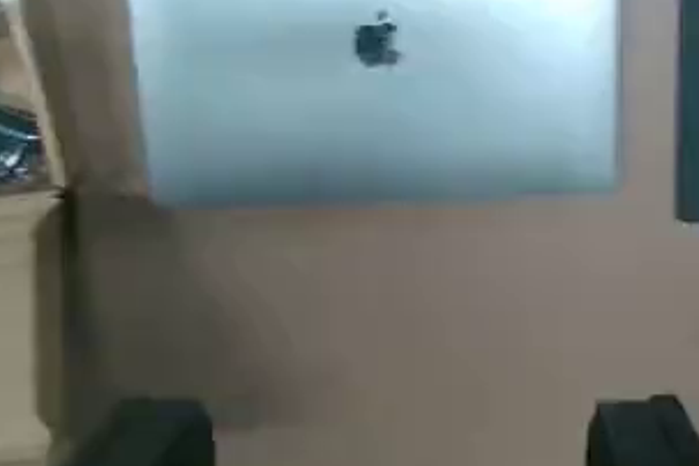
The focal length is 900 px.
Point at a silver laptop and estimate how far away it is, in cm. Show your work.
Pixel: (363, 33)
Endpoints: (134, 40), (618, 27)
Size in the image = sqrt((618 - 134)^2 + (40 - 27)^2) = 484 px
Actual size ≈ 30.7 cm
Distance from the camera = focal length * actual size / size in the image = 900 * 30.7 / 484 = 57.1 cm
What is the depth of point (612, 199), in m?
0.60
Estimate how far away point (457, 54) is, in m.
0.57
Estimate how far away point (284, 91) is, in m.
0.57
